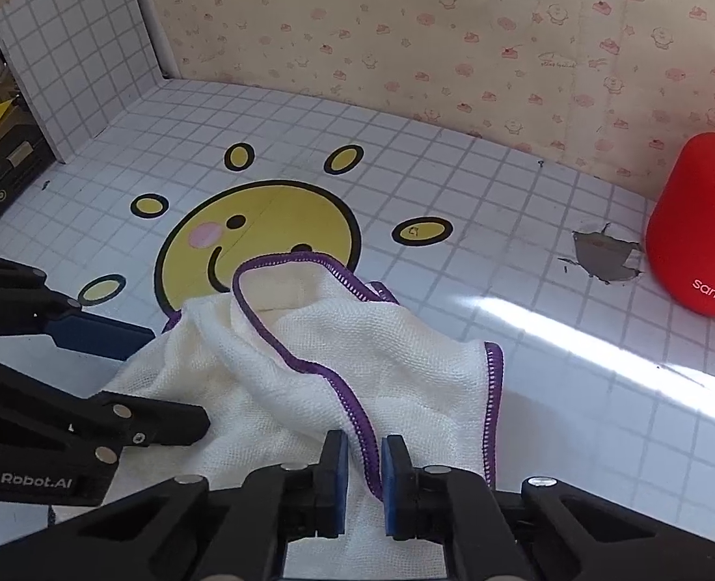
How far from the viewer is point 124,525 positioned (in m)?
0.068

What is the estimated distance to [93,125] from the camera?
36.6cm

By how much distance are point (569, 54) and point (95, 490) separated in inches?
11.81

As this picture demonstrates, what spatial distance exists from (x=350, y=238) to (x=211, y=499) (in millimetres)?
198

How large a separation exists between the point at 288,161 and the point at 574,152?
188 millimetres

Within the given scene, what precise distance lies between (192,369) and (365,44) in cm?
25.1

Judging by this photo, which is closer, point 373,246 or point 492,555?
point 492,555

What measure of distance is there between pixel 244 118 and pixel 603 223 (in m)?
0.266

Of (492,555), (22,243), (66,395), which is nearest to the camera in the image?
(492,555)

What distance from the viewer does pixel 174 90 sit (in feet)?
1.319

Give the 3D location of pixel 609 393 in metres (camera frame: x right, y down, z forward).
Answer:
(0.116, 0.045, 0.197)

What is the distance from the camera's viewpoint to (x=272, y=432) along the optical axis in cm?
15.8

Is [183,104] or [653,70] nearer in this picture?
[653,70]

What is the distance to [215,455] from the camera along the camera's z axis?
0.157m

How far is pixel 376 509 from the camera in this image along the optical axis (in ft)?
0.497

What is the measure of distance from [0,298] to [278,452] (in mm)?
127

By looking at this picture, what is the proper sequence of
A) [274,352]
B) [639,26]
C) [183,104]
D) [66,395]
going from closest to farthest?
[66,395]
[274,352]
[639,26]
[183,104]

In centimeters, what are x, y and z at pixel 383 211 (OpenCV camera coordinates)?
(1.5, -4.6, 27.8)

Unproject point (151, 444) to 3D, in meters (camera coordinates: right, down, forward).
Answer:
(-0.073, 0.053, 0.155)

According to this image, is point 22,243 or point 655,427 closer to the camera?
point 655,427

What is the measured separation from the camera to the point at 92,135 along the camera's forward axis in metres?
0.369

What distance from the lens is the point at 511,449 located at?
7.36 inches

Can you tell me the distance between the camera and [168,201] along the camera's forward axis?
0.301 m
